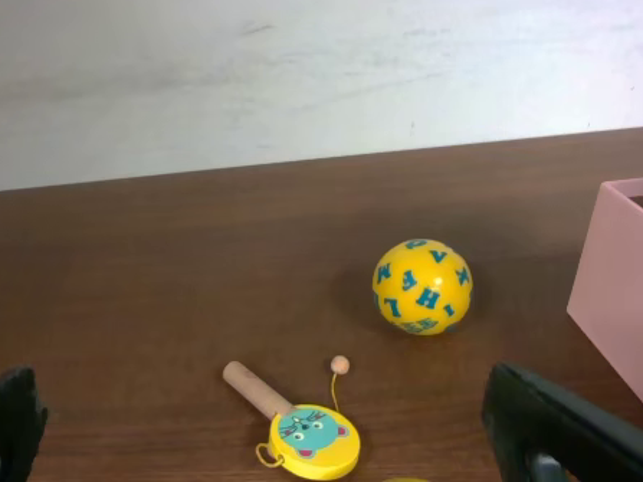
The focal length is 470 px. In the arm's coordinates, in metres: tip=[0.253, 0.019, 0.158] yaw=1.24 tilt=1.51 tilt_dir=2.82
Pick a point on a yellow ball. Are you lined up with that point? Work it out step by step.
Yellow ball: at (420, 282)
Spot straight below the gripper: below the picture
Offset right in the picture ≈ 0.087 m
Offset up in the picture ≈ 0.189 m
Picture right, in the arm's axes = (cos(yaw), sin(yaw)) = (cos(1.24), sin(1.24)) = (0.325, 0.946)
Picture up, in the arm's axes = (-sin(yaw), cos(yaw)) = (-0.946, 0.325)
Move = offset right * picture right + offset up * picture up = 0.087 * (0.325, 0.946) + 0.189 * (-0.946, 0.325) = (-0.151, 0.144) m
Target = tip + move = (0.253, 0.019) + (-0.151, 0.144) = (0.102, 0.163) m
Length of the move = sqrt((-0.151)^2 + 0.144^2) = 0.209 m
Lined up (within 0.02 m)? 0.209 >= 0.02, so no
